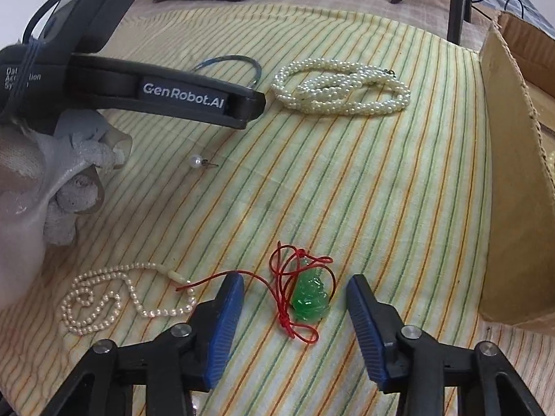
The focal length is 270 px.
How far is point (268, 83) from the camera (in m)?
0.185
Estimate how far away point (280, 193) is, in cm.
14.2
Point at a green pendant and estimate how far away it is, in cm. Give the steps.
Location: (310, 300)
Edges: (290, 302), (326, 292)
Apparent size = √((326 − 290)² + (302 − 292)²) = 37 px
True size ≈ 1.6 cm
Depth = focal length × true size / apparent size = 270 × 1.6 / 37 = 11.7 cm
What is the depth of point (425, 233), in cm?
12.5
